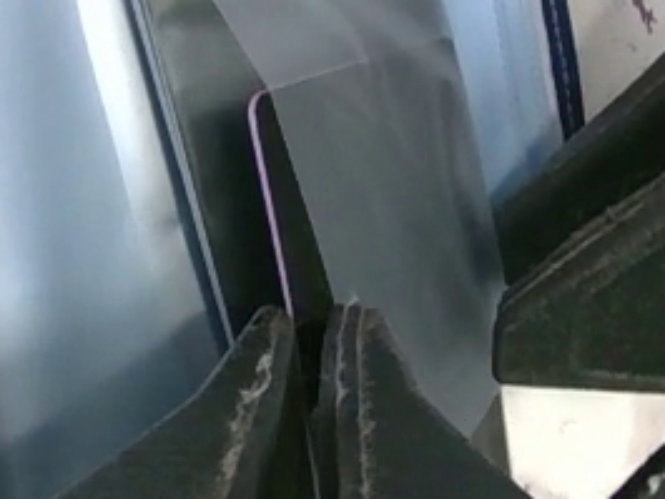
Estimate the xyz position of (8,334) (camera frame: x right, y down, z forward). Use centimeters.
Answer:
(-4.1, 1.1, 14.2)

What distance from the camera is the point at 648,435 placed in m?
0.241

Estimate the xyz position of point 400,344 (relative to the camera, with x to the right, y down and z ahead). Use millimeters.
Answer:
(11, 15, 179)

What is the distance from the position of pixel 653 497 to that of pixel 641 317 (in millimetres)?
102

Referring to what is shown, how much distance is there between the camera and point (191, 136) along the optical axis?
0.156m

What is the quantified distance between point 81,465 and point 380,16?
8.3 centimetres

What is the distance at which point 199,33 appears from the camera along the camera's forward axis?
15.6cm

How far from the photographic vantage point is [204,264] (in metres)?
0.160

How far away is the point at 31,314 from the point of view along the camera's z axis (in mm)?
144

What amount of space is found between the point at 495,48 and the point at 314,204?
0.173ft

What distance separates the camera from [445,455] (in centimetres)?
9.2

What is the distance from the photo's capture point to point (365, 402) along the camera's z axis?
10.6 cm

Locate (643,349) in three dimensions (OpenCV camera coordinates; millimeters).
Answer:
(47, 15, 162)

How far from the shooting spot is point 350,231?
0.170 metres

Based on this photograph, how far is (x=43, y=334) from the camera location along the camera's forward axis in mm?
145
